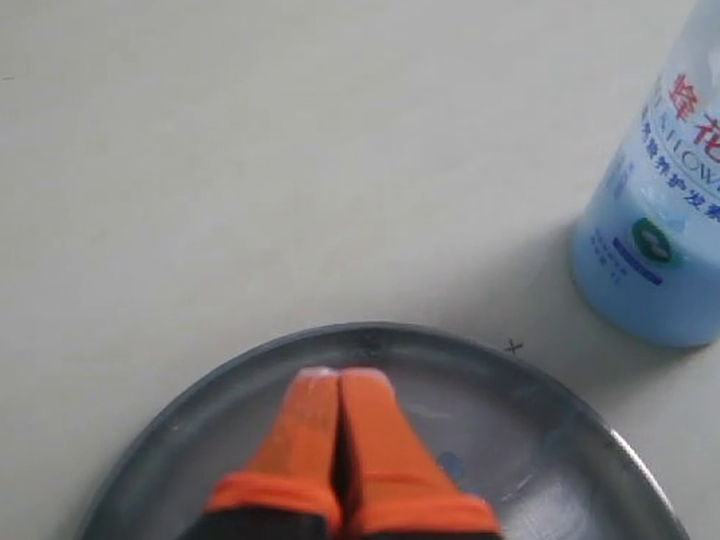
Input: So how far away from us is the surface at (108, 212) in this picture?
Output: 389 millimetres
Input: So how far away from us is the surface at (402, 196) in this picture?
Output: 390 millimetres
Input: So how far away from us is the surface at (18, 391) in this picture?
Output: 346 millimetres
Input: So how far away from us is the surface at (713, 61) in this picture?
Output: 224 millimetres
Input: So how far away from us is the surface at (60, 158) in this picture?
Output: 405 millimetres
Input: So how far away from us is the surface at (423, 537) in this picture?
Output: 74 millimetres
